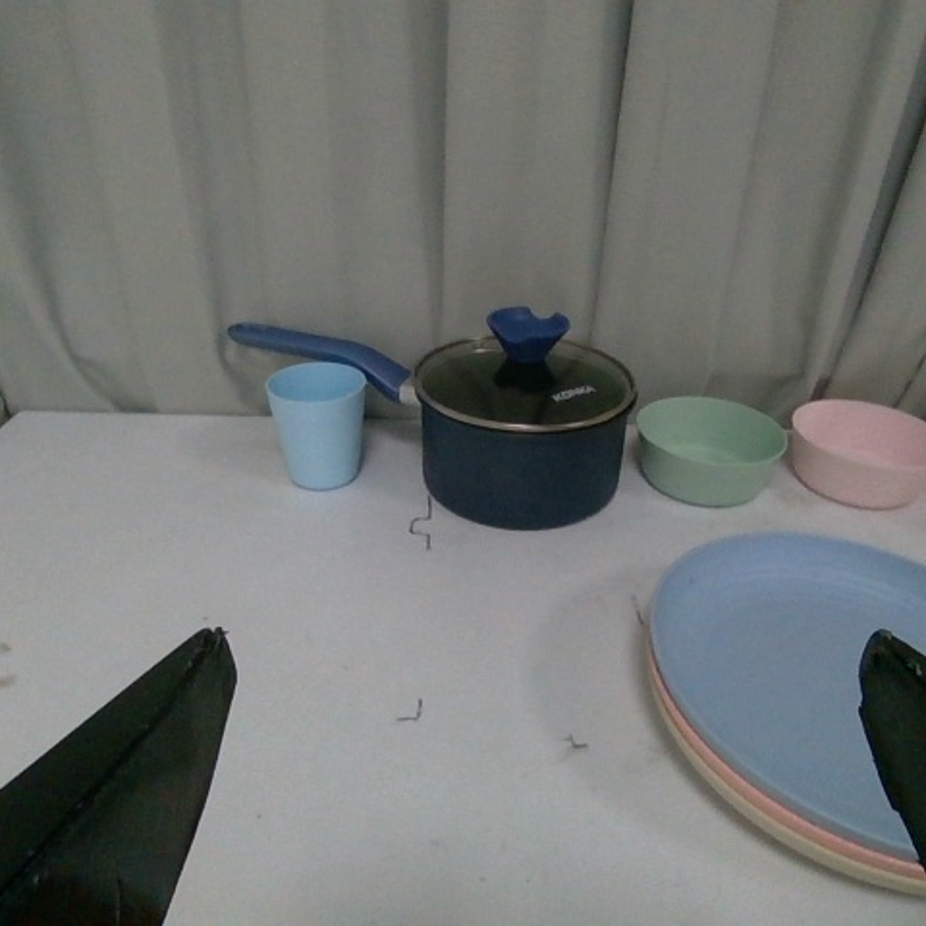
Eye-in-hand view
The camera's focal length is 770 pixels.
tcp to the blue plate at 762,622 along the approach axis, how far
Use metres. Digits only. 0.285
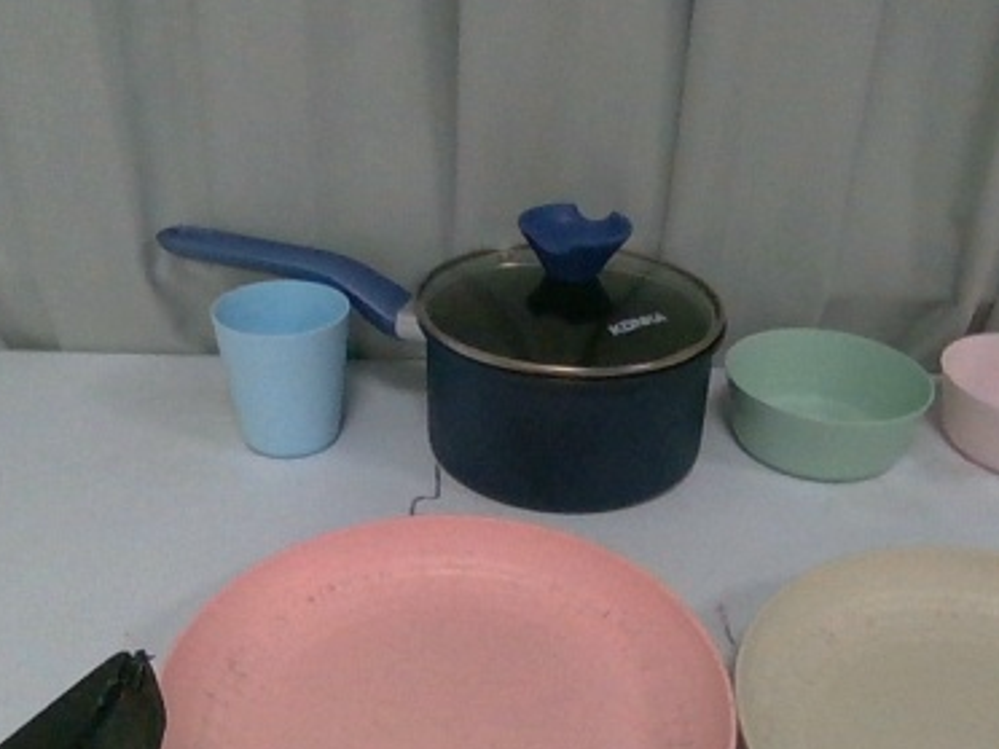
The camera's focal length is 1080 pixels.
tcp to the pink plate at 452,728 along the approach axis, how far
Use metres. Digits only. 0.248
